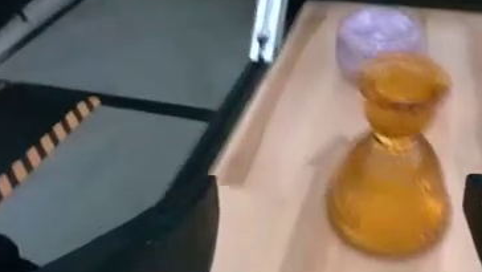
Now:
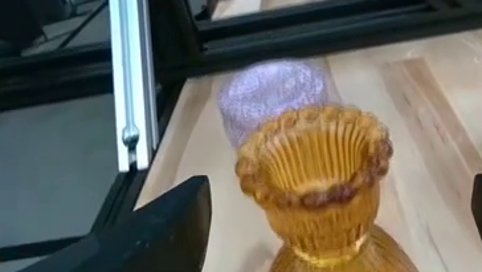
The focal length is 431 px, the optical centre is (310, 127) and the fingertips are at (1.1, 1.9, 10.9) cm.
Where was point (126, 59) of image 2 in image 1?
out of view
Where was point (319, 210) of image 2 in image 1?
[399, 111]
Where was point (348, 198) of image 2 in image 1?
[417, 111]
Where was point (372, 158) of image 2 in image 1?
[437, 95]
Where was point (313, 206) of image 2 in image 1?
[396, 110]
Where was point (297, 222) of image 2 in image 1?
[382, 113]
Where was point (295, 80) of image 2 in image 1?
[398, 26]
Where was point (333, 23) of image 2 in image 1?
out of view
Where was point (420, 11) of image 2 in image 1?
out of view
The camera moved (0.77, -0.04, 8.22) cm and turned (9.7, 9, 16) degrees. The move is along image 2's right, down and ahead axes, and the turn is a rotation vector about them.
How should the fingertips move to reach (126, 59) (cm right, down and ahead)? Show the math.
Match in image 1: out of view, so can't triangulate
Estimated depth ≈ 27.9 cm
Right of the camera = (x − centre x) × depth / focal length = (126 − 310) × 27.9 / 431 = -11.9 cm
Down from the camera = (y − centre y) × depth / focal length = (59 − 127) × 27.9 / 431 = -4.4 cm
Offset = (right, down, depth) − fingertips = (-11.9, -4.4, 27.9) − (1.1, 1.9, 10.9) = (-13.0, -6.3, 17.0) cm
If I closed now, would that point be between the fingertips? no
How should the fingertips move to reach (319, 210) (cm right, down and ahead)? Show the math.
Match in image 1: (399, 111)
Lens distortion: small
Corrected for the turn = (399, 111) rotated by (-9.7, -9, -16) degrees = (333, 169)
Parallax in y = 169 − 210 = -41 px
Pixels from centre = 169 − 127 = 42 px
Depth = (focal length × move down − pixels from centre × move ahead) / parallax = (431 × (-0.04) − 42 × 8.22) / (-41) = (-17.24 − 345.24) / (-41) = -362.48 / (-41) = 8.8 cm
Right of the camera = (x − centre x) × depth / focal length = (319 − 310) × 8.8 / 431 = 0.2 cm
Down from the camera = (y − centre y) × depth / focal length = (210 − 127) × 8.8 / 431 = 1.7 cm
Offset = (right, down, depth) − fingertips = (0.2, 1.7, 8.8) − (1.1, 1.9, 10.9) = (-0.9, -0.2, -2.1) cm
If I closed now, would that point be between the fingertips? yes
